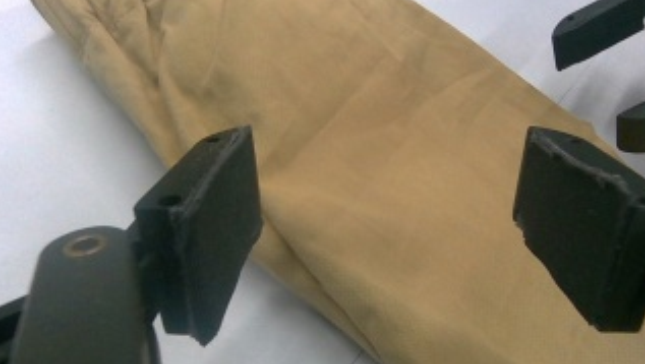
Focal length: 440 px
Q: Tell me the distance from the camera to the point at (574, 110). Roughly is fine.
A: Depth: 9 inches.
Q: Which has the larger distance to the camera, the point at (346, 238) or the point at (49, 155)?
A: Probably the point at (49, 155).
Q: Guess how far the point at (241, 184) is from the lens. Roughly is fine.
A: Looks like 4 inches.
